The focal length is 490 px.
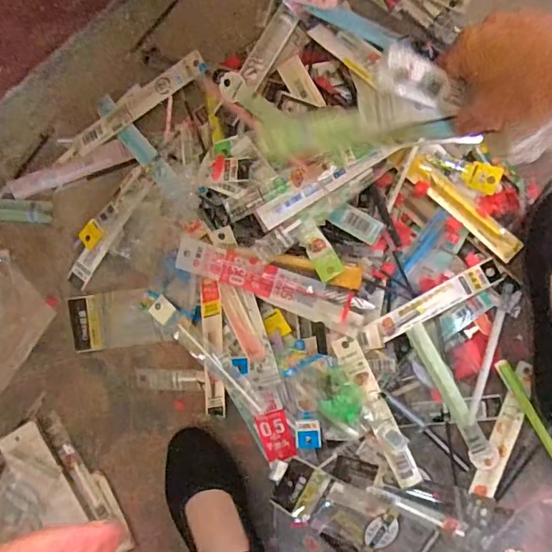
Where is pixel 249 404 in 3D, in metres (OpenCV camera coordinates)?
(-0.029, 0.142, 0.537)

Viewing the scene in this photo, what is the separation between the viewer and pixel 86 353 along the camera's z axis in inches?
23.45

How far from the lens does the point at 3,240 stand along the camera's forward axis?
24.69 inches

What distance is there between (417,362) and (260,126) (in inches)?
11.72

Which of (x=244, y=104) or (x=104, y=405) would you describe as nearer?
(x=244, y=104)

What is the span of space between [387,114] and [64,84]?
1.413ft

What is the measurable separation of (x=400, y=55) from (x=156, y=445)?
0.483 m

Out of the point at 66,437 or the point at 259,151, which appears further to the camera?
the point at 66,437

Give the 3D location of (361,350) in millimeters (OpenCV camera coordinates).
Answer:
(89, 78, 508)

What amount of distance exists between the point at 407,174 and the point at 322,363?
8.49 inches

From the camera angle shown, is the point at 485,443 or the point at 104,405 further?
the point at 104,405

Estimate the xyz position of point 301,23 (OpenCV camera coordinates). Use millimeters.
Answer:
(28, -279, 539)

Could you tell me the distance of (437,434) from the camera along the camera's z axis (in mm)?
523

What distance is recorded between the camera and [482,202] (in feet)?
1.637

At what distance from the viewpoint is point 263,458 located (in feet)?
1.838

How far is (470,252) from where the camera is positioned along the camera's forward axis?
0.496 metres

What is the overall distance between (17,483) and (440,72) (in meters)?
0.648

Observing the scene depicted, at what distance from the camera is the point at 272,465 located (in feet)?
1.784

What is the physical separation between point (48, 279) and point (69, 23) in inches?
11.82

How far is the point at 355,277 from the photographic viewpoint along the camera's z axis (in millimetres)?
501

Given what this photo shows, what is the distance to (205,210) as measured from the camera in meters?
0.540
